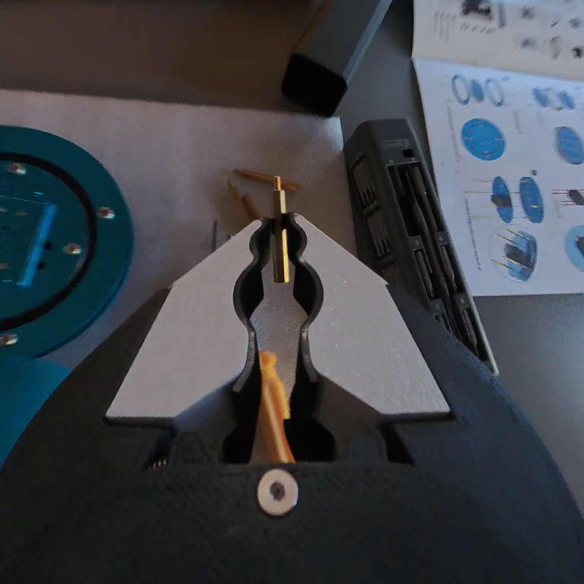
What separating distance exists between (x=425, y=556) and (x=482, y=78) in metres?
0.365

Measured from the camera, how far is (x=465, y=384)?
7.3 centimetres

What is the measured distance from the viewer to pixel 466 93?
28.5 centimetres

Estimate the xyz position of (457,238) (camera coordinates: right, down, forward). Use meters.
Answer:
(0.124, -0.043, 0.263)

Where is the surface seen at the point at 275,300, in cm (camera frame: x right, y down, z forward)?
(-1.1, 0.3, 21.9)

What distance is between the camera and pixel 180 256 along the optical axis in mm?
210

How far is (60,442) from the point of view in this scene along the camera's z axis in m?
0.063

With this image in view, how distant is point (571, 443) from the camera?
256 millimetres

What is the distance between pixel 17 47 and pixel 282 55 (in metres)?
0.182

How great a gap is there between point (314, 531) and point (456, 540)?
0.060ft

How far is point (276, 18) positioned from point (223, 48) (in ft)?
0.186

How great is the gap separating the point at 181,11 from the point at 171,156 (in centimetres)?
12.7

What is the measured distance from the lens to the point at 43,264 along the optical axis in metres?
0.162

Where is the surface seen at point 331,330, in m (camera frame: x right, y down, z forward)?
(0.009, 0.008, 0.084)

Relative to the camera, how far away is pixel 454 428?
2.62 inches

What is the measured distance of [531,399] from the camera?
0.255 m

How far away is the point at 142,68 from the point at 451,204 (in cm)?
24.9

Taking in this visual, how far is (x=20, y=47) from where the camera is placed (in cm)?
20.7
